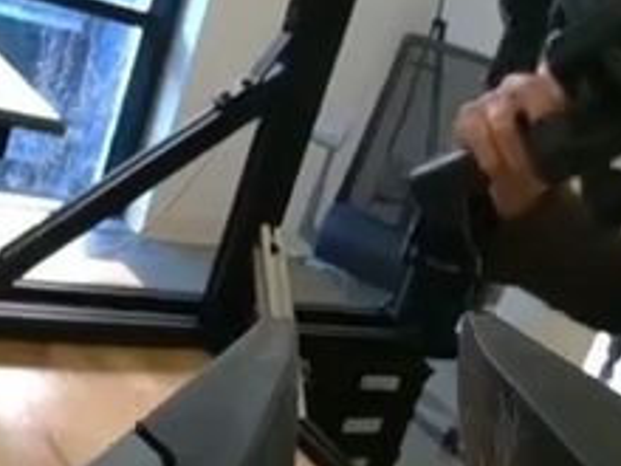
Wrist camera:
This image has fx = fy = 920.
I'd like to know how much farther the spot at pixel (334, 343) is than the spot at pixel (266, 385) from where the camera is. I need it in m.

0.72 m

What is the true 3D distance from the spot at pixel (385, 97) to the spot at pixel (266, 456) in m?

2.66 m

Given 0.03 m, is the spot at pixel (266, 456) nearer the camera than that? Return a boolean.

false

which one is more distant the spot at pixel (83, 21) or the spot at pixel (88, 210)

the spot at pixel (83, 21)

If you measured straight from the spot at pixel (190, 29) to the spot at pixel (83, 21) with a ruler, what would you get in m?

0.42 m

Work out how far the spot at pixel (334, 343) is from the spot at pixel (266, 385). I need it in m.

0.73 m

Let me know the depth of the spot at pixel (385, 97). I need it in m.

2.69 m

